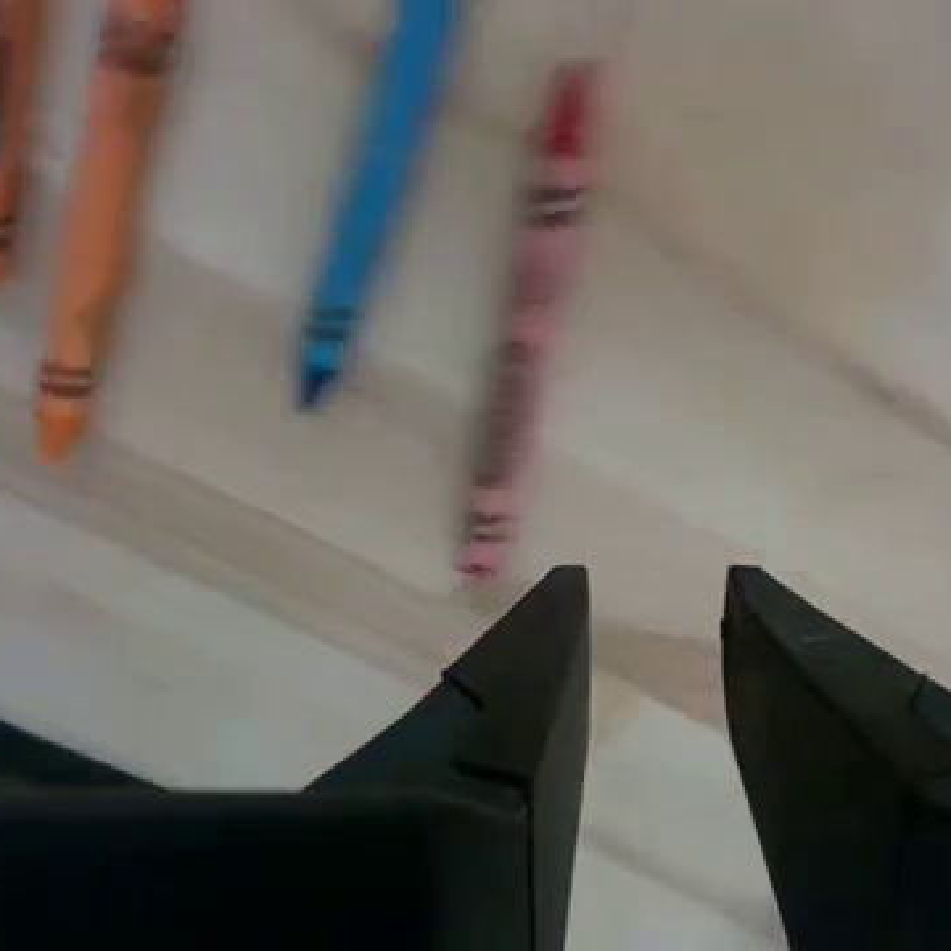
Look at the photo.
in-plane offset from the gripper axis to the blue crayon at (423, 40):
3.5 cm left and 7.0 cm up
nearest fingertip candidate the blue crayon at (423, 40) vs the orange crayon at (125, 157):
the blue crayon
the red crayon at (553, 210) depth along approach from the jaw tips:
4.1 cm
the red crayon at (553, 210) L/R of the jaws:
left
